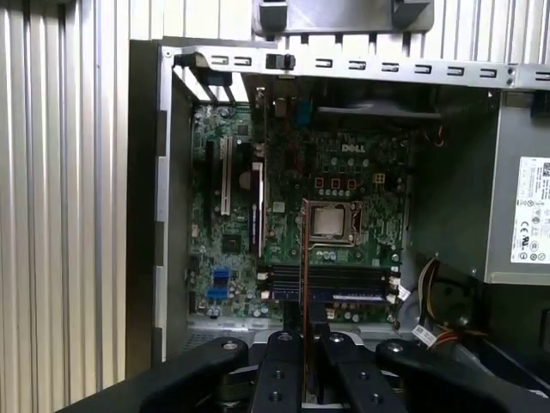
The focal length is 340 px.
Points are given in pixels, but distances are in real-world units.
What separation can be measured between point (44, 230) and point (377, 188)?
0.396 meters

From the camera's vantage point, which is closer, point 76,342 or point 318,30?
point 318,30

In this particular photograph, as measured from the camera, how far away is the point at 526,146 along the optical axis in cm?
24.3

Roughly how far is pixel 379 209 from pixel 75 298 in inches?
14.86

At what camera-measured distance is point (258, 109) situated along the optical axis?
0.371 metres

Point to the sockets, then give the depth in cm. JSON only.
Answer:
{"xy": [326, 279], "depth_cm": 38.8}

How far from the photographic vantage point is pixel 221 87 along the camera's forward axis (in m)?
0.326

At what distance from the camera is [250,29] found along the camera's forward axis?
385 mm

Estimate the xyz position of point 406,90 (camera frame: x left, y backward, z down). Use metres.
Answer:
(-0.095, -0.243, -0.086)

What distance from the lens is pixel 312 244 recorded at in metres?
0.390

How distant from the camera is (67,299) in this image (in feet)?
1.343

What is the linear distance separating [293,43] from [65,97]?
271 mm

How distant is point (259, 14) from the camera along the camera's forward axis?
1.255ft

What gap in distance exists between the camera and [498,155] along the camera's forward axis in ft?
0.801

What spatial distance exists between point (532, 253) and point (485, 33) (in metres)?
0.277

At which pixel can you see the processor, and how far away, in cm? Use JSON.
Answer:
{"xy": [328, 222], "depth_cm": 38.5}

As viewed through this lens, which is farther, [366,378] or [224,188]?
[224,188]

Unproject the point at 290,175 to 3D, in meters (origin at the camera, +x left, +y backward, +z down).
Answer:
(-0.016, -0.386, -0.039)

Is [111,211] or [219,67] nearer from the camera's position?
[219,67]

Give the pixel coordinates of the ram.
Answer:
(305, 259)
